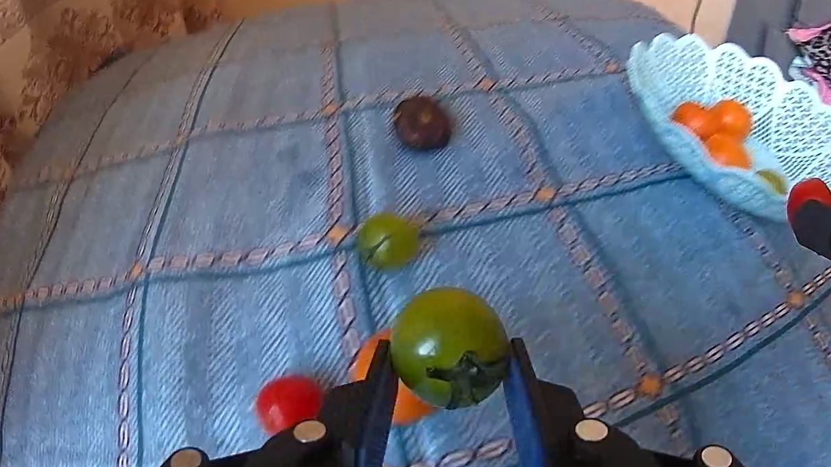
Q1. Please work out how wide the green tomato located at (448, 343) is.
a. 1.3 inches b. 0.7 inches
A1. a.

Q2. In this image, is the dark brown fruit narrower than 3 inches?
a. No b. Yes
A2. b.

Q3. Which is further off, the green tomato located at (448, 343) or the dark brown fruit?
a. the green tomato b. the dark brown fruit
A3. b.

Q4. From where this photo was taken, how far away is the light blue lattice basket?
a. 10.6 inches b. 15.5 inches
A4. a.

